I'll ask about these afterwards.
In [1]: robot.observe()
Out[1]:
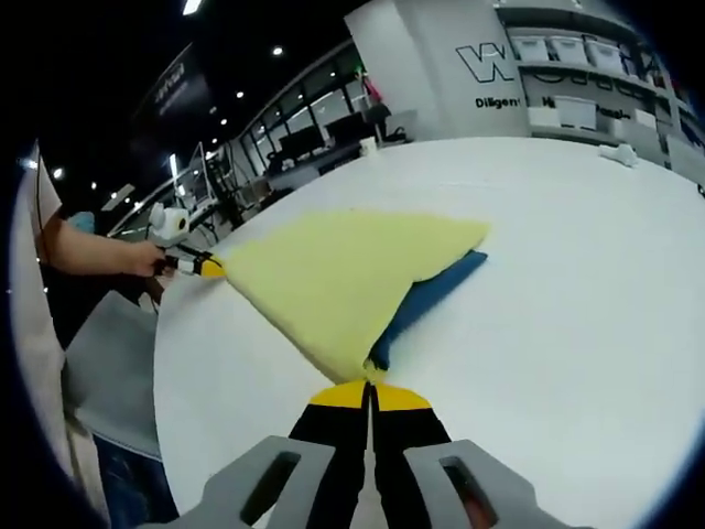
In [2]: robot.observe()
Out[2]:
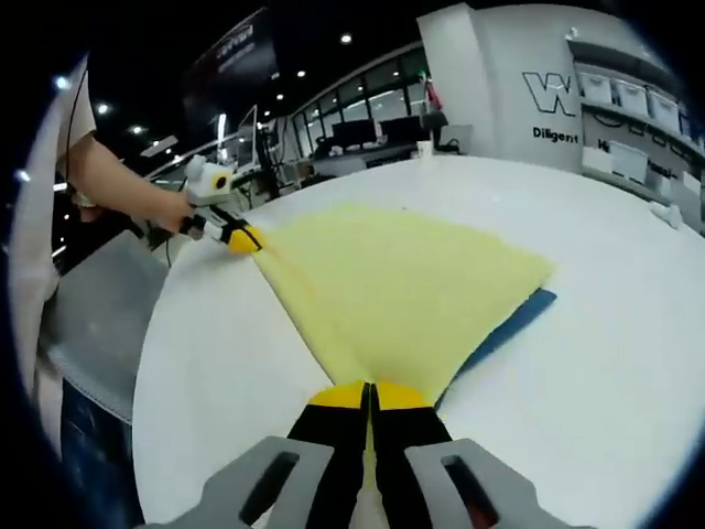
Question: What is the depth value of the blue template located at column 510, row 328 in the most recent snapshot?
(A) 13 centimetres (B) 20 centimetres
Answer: A

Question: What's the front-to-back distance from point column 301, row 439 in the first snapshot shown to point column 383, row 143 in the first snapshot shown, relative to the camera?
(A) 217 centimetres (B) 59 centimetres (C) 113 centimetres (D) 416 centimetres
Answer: A

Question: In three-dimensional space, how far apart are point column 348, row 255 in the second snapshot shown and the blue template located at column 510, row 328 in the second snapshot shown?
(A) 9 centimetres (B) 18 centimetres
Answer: B

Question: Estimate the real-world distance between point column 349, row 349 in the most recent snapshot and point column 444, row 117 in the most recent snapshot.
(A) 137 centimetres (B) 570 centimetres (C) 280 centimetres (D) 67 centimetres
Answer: C

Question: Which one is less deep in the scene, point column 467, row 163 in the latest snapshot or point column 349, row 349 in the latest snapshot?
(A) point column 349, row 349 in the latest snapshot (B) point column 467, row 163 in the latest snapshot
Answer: A

